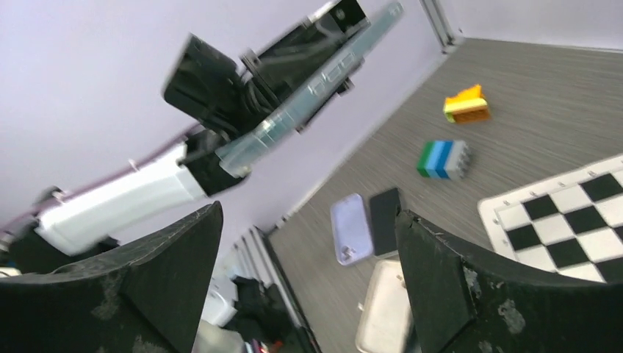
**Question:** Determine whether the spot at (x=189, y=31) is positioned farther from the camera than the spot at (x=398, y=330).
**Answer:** Yes.

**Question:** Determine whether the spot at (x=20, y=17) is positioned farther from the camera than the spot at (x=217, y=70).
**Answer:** Yes.

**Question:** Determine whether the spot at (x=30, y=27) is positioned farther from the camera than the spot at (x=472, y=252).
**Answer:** Yes.

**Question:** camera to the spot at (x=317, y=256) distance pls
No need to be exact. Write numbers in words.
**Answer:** Sixty-seven centimetres.

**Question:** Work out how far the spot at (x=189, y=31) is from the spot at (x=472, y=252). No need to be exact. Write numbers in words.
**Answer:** Sixty-seven centimetres.

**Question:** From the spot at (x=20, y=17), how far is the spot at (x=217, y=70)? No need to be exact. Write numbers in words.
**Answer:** Forty-seven centimetres.

